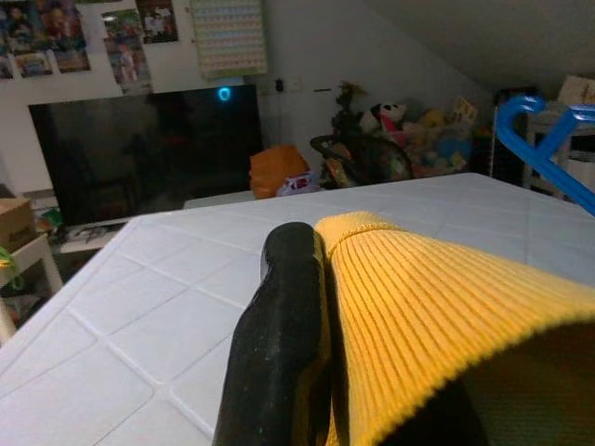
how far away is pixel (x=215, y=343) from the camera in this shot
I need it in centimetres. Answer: Approximately 33.4 centimetres
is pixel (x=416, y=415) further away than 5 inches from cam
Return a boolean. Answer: False
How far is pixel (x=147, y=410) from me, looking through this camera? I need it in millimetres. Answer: Approximately 267 millimetres
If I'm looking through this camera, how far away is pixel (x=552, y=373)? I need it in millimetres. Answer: Approximately 76 millimetres
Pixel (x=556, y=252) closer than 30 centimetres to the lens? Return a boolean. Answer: False
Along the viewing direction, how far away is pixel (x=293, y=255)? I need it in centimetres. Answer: Approximately 7.6 centimetres
